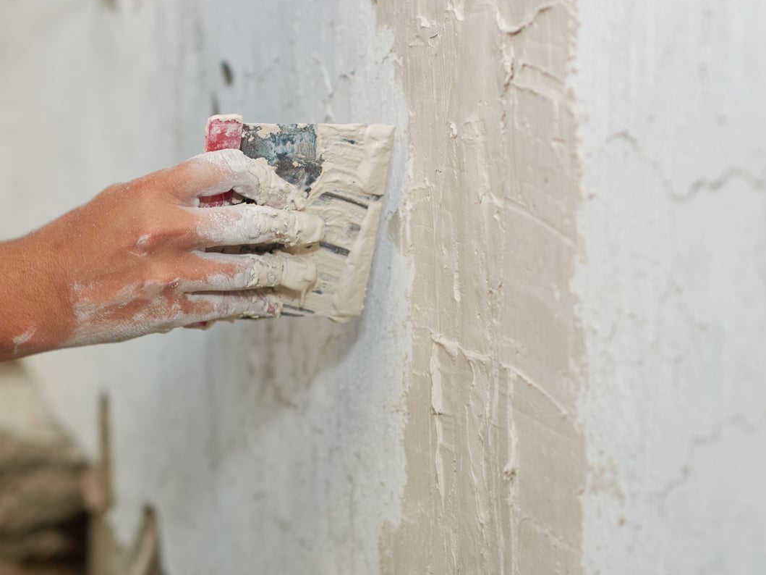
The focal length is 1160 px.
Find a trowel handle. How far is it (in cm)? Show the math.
Location: (218, 142)
Edge pixels: (214, 206), (226, 114)
Apparent size = sqrt((226 - 214)**2 + (206 - 114)**2) = 93 px
Physical size ~ 5.2 cm
Depth = focal length * physical size / apparent size = 1160 * 5.2 / 93 = 64.9 cm
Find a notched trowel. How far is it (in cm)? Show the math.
Location: (329, 196)
Edge pixels: (291, 125), (360, 313)
Apparent size = sqrt((360 - 291)**2 + (313 - 125)**2) = 200 px
Physical size ~ 11.6 cm
Depth = focal length * physical size / apparent size = 1160 * 11.6 / 200 = 67.3 cm
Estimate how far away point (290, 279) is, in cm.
68.2
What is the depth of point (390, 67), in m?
0.689
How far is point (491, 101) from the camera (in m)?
0.594
